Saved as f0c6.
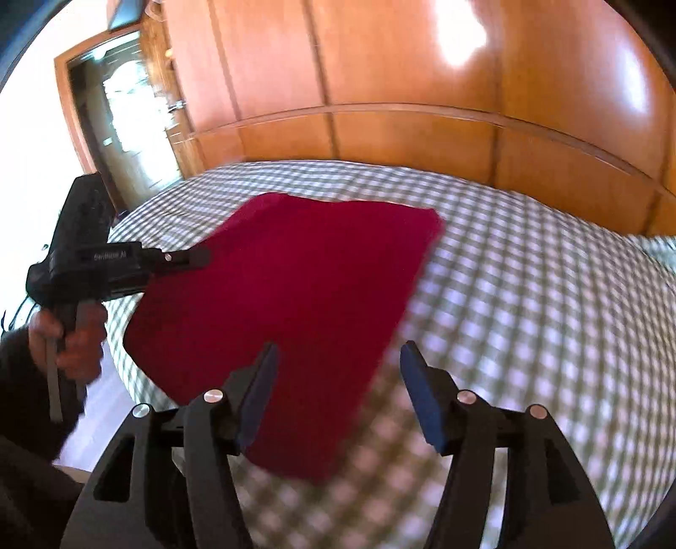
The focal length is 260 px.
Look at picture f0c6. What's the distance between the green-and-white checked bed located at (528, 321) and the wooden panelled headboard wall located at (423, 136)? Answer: 40.2 centimeters
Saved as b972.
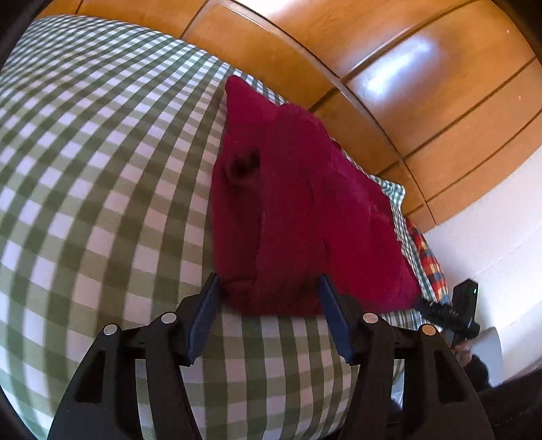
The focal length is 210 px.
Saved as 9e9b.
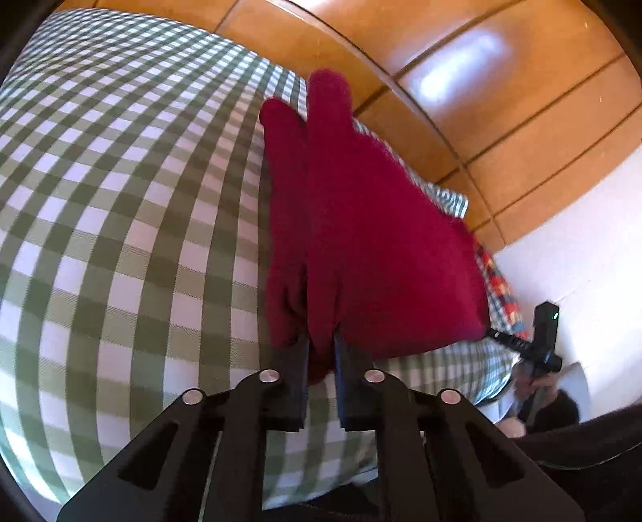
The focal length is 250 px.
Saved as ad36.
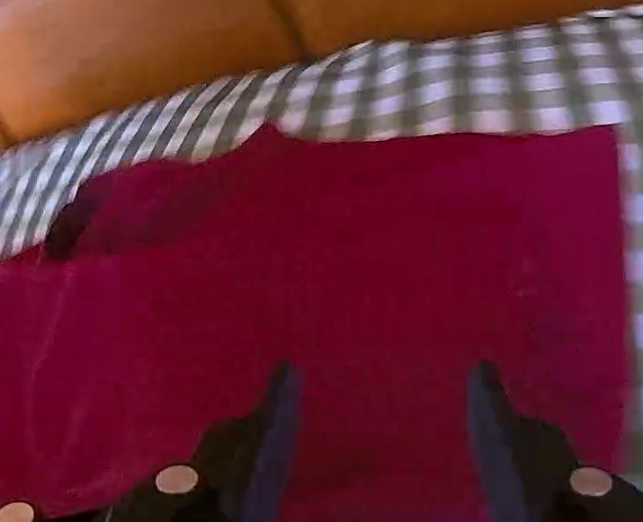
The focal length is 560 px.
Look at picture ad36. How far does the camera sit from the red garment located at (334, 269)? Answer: 22.3 centimeters
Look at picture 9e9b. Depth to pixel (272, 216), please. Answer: 16.1 centimeters
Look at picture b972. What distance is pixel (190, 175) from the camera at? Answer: 16.8 centimeters
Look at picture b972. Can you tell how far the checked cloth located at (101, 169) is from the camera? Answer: 11.2 centimeters
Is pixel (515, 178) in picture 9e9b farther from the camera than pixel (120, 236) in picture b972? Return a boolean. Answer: true
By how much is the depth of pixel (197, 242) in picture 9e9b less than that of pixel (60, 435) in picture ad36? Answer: 11.4 centimeters
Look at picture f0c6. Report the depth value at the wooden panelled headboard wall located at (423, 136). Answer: 43.4 centimeters
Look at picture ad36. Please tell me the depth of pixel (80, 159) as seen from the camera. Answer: 40.4 centimeters
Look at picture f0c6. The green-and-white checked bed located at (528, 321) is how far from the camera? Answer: 20.2 centimeters
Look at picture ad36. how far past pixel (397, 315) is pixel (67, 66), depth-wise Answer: 24.1 centimeters
